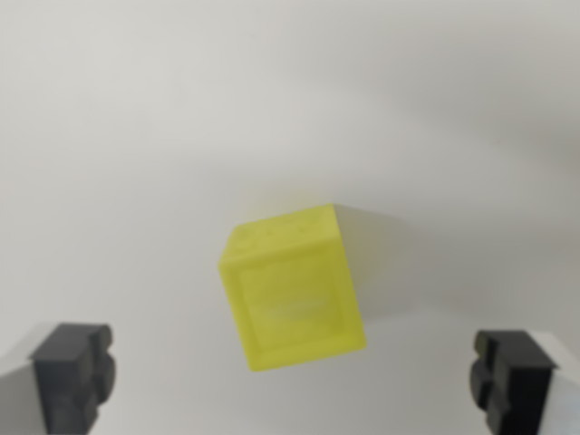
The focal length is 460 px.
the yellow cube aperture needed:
5.2 cm.
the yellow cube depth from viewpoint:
19.2 cm.
